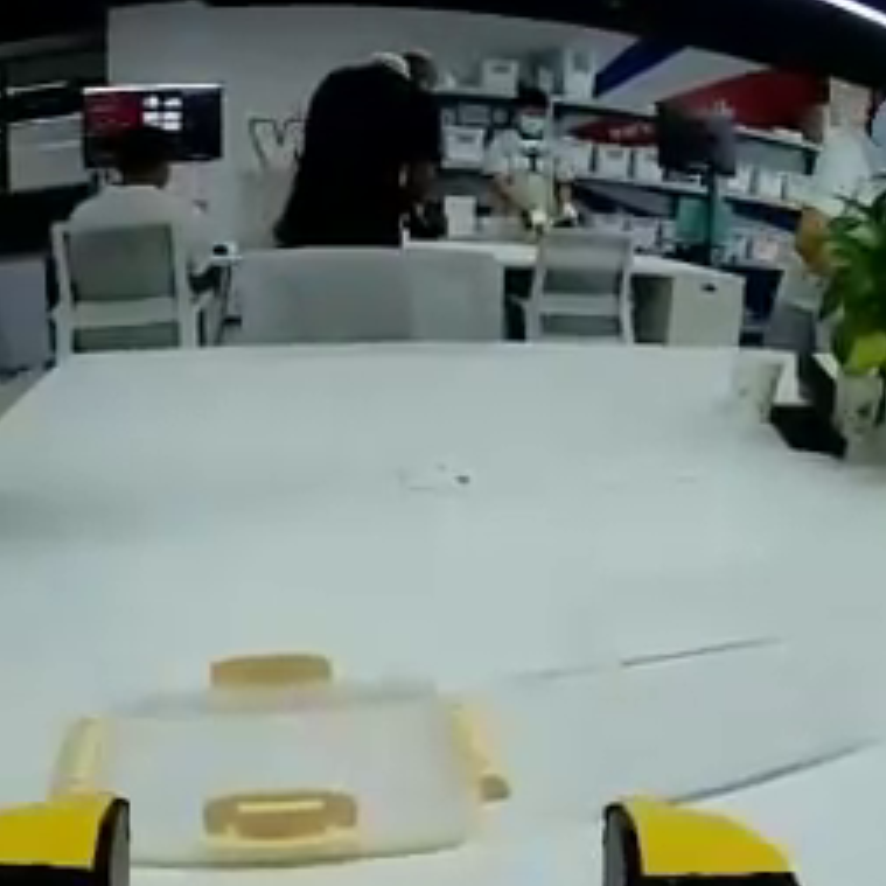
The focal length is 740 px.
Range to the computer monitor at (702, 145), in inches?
Roughly 153.6 in

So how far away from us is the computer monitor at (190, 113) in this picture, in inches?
Roughly 121.8 in

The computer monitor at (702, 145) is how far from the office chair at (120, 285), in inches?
Roughly 138.6 in

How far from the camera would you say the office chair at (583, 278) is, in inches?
Roughly 125.1 in

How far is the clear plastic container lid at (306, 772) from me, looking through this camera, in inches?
Roughly 12.7 in

